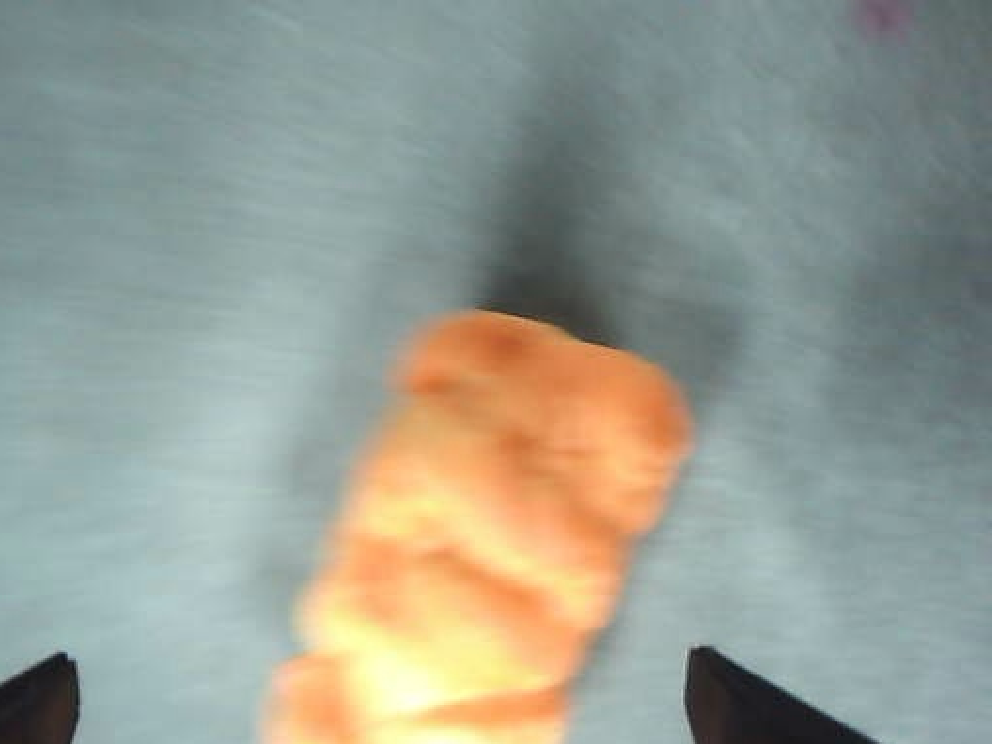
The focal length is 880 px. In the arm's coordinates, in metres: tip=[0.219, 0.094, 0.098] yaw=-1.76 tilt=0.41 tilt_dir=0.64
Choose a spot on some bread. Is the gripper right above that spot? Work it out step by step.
Bread: at (472, 576)
Where the gripper would land: (446, 615)
Gap right in the image ≈ 0.004 m
Gap up in the image ≈ 0.007 m
Image right, in the arm's axes = (cos(yaw), sin(yaw)) = (cos(-1.76), sin(-1.76)) = (-0.188, -0.982)
Image up, in the arm's axes = (-sin(yaw), cos(yaw)) = (0.982, -0.188)
Move = gap right · image right + gap up · image up = 0.004 · (-0.188, -0.982) + 0.007 · (0.982, -0.188) = (0.006, -0.005) m
Goal = tip + move = (0.219, 0.094) + (0.006, -0.005) = (0.225, 0.089) m
Distance to move = √(0.006² + (-0.005)²) = 0.008 m
Lined up (within 0.02 m)? 0.008 < 0.02, so yes
